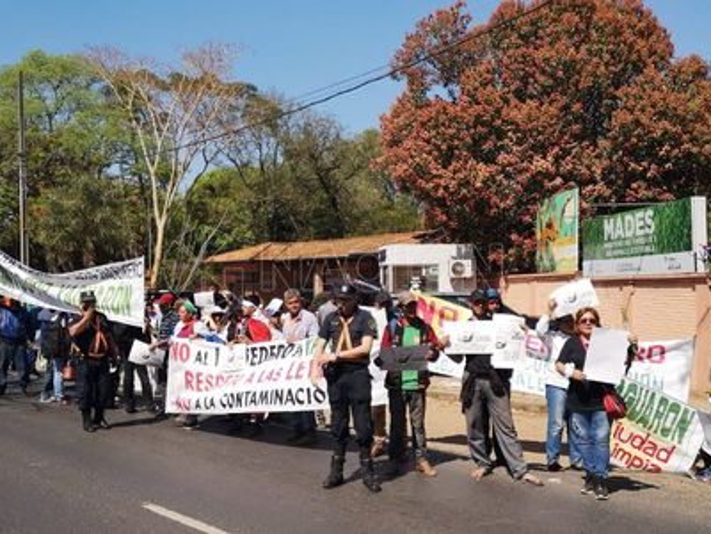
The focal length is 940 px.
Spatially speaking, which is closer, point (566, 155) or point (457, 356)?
point (457, 356)

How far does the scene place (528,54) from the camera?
25.9m

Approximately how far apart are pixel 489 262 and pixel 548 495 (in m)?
19.7

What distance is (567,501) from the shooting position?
781 cm

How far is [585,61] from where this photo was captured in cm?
2555

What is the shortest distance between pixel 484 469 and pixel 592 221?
40.6 ft

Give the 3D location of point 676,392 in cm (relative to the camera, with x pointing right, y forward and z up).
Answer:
(319, 945, -125)

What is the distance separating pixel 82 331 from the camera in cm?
1120

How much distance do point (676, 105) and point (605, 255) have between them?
7.45 meters

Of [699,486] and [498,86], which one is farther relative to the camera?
[498,86]

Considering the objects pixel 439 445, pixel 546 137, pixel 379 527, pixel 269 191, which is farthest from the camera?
pixel 269 191

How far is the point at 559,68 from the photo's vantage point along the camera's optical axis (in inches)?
1013

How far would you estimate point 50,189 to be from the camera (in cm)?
4537

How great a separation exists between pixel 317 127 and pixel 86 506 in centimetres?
4325

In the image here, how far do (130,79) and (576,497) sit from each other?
127 ft

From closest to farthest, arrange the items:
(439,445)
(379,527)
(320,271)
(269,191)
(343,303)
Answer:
(379,527)
(343,303)
(439,445)
(320,271)
(269,191)

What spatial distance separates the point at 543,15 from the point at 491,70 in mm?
2013

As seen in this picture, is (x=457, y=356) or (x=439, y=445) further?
(x=439, y=445)

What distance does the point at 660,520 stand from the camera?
7.24m

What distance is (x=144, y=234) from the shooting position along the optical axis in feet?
160

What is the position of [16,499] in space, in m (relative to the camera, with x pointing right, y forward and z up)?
(-2.71, 7.49, -1.86)

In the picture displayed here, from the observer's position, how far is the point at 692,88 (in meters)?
25.8

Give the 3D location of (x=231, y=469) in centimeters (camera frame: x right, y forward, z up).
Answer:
(-119, 906, -195)
